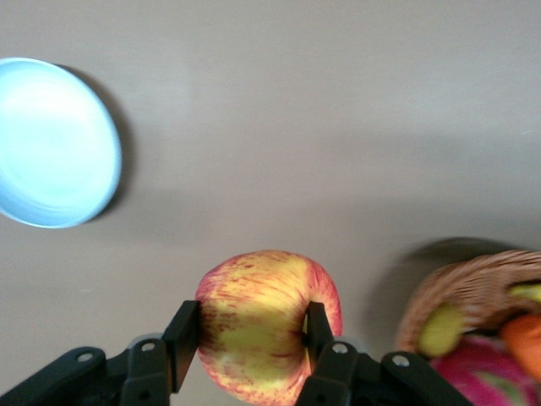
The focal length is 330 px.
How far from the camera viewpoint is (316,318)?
0.141 meters

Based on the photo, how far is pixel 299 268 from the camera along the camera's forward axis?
146 millimetres

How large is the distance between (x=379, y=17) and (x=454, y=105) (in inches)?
5.12

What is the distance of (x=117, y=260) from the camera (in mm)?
447

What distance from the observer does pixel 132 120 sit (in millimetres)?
396

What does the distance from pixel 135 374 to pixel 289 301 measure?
0.062 metres

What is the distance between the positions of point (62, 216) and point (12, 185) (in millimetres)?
75

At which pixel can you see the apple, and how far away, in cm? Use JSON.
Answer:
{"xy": [262, 326], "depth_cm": 12.8}

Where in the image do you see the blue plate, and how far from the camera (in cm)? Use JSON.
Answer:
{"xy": [51, 144], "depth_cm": 40.2}

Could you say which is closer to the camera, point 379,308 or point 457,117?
point 457,117

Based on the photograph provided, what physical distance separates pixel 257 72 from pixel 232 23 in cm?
5.8

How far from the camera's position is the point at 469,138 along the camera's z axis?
1.254 feet

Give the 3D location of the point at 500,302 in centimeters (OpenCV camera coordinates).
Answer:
(28.5, 12.0, 40.8)

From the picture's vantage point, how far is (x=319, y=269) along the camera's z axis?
153mm

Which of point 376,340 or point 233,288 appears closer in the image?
point 233,288

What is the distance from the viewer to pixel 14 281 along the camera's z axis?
46.3 centimetres

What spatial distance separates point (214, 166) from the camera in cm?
40.6

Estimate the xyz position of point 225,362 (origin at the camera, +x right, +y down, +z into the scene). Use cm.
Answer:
(-1.9, 6.2, 13.0)

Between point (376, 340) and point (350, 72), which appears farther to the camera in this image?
point (376, 340)

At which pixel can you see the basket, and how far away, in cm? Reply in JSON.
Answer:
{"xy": [472, 293], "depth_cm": 39.9}
